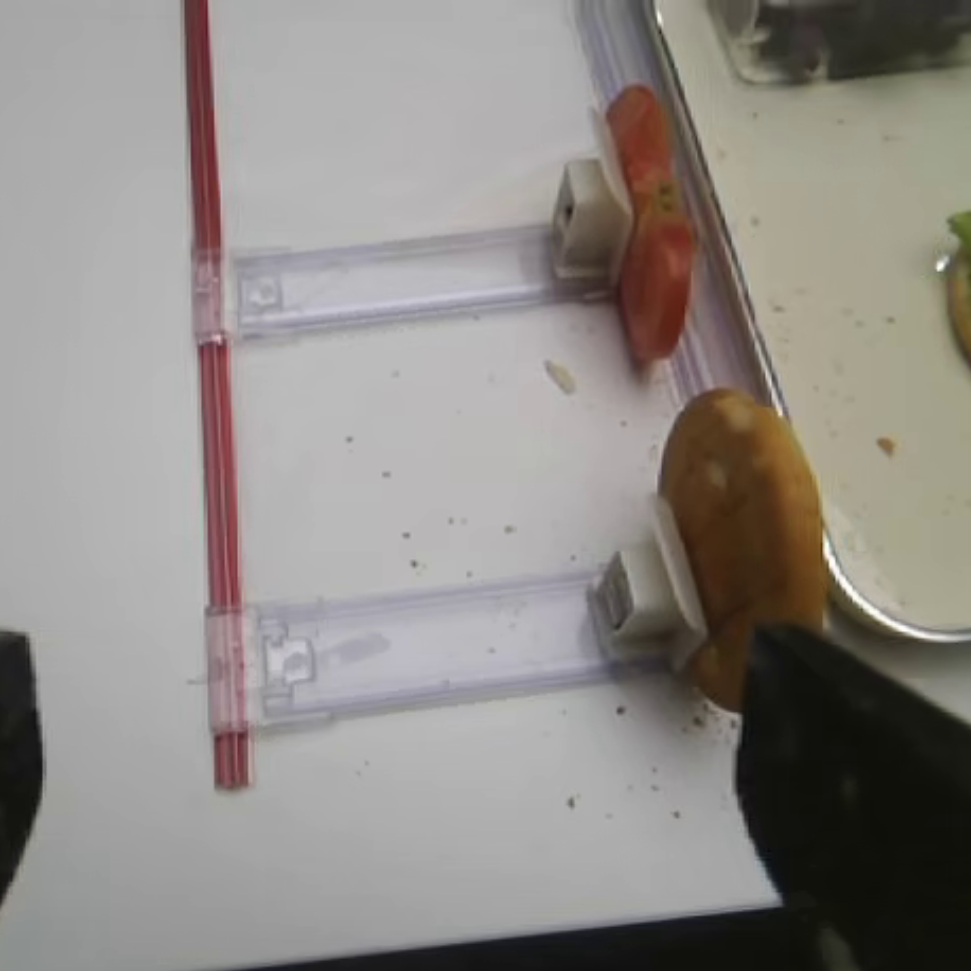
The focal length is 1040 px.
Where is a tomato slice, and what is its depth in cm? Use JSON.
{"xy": [651, 291], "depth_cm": 33.3}
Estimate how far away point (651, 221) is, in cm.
33.5
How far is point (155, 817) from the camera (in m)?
0.306
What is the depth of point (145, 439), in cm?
36.1
